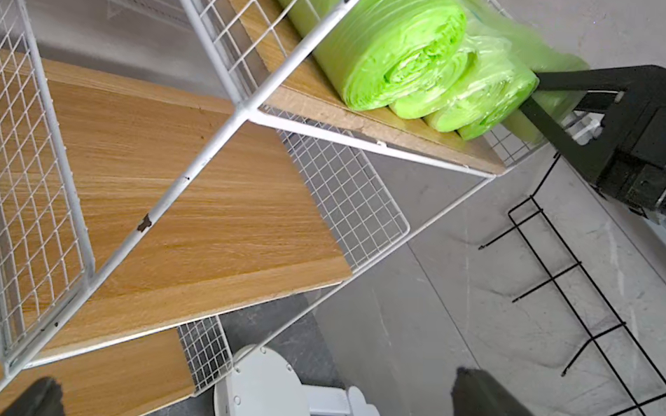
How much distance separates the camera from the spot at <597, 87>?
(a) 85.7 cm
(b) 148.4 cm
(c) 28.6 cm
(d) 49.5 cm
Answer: (c)
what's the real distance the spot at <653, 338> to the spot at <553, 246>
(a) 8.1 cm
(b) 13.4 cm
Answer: (b)
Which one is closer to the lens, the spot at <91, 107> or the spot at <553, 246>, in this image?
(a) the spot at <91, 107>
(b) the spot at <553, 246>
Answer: (a)
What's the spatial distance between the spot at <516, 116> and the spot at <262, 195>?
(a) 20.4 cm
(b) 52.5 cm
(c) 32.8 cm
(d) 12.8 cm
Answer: (a)
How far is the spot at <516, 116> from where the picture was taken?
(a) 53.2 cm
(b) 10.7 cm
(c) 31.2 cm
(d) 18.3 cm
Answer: (c)
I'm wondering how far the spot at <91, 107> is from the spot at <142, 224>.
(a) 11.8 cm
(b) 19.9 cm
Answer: (b)
